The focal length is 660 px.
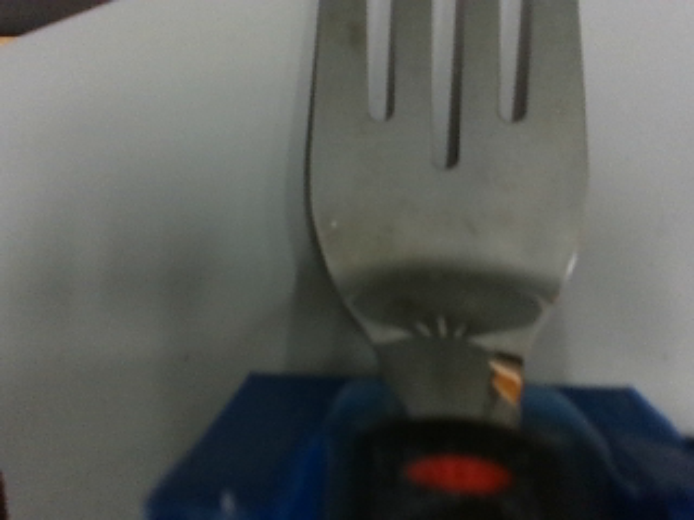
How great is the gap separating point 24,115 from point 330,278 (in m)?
0.06

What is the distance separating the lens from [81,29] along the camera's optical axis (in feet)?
0.39

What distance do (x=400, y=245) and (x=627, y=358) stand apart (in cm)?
3.7

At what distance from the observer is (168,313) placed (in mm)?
104

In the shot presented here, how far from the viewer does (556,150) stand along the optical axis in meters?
0.10

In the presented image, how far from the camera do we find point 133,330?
10.4 centimetres

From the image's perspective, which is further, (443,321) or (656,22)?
(656,22)

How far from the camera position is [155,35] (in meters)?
0.12

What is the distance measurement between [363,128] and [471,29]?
0.03 m

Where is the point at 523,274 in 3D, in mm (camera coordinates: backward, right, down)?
(-96, 24, 2)

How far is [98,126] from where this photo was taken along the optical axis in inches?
4.44

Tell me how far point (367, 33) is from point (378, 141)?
2.0cm

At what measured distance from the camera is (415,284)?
0.10m

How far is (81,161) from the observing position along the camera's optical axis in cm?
11.1

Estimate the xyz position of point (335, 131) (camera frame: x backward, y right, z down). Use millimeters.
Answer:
(-104, -4, -20)

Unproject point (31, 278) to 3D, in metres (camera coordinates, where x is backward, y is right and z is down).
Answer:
(-0.107, -0.052, 0.003)

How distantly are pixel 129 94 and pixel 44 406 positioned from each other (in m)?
0.05

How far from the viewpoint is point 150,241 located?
0.352 ft

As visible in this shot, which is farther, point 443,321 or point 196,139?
point 196,139
